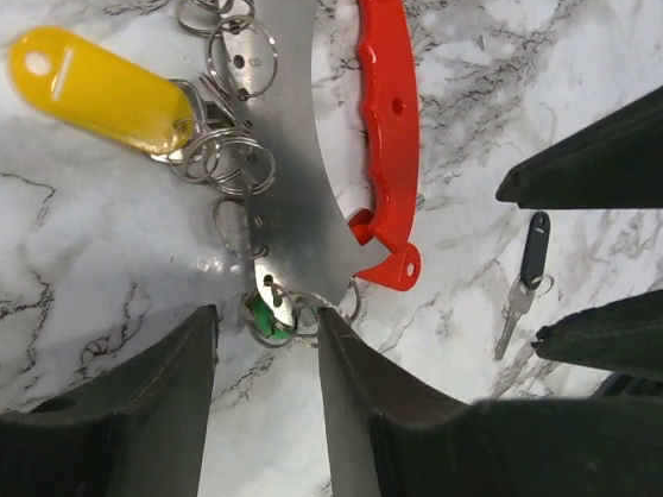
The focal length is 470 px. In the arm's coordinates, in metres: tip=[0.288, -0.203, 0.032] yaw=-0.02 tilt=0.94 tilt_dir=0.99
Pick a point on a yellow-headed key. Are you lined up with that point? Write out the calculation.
Yellow-headed key: at (64, 75)
Spot straight below the gripper: (237, 307)
Error right in the picture ≈ -0.053 m
Error up in the picture ≈ 0.069 m
Picture right, in the arm's axes = (cos(yaw), sin(yaw)) = (cos(-0.02), sin(-0.02)) = (1.000, -0.020)
Picture up, in the arm's axes = (-sin(yaw), cos(yaw)) = (0.020, 1.000)
Move = error right · picture right + error up · picture up = -0.053 · (1.000, -0.020) + 0.069 · (0.020, 1.000) = (-0.052, 0.070) m
New position = tip + move = (0.288, -0.203) + (-0.052, 0.070) = (0.236, -0.133) m
Distance to move = √((-0.052)² + 0.070²) = 0.087 m
Lined up (within 0.02 m)? 0.087 ≥ 0.02, so no
